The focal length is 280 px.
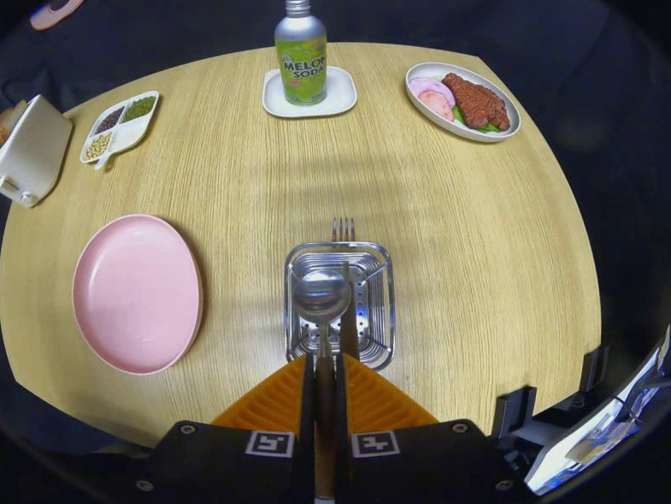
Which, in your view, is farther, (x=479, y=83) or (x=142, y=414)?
(x=479, y=83)

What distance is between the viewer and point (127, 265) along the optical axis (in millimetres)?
284

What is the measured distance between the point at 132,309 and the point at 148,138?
319mm

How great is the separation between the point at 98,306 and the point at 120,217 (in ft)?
0.46

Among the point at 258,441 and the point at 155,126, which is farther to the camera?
the point at 155,126

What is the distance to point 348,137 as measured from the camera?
0.35 metres

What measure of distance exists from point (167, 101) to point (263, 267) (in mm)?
428

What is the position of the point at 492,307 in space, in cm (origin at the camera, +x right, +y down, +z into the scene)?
(18.5, 7.6, 28.8)

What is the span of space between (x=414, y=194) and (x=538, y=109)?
724 millimetres

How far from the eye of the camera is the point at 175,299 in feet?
0.91

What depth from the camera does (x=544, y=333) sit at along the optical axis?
0.28m

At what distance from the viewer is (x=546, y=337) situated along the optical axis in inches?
10.85

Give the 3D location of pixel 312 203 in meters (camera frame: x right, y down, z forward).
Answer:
(-0.027, -0.065, 0.321)

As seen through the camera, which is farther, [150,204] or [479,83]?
[479,83]

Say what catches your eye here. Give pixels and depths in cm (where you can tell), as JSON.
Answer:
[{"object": "wire cutlery holder", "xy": [380, 303]}, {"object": "pink plate", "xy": [136, 294], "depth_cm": 27.6}, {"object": "white toaster", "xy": [27, 151]}, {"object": "soda bottle", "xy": [301, 52], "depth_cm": 25.1}, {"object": "fork", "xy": [343, 229], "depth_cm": 31.1}, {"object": "spoon", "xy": [320, 294]}]

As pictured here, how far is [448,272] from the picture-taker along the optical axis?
299mm

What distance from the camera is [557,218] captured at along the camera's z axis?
321 mm

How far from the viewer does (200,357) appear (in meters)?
0.27
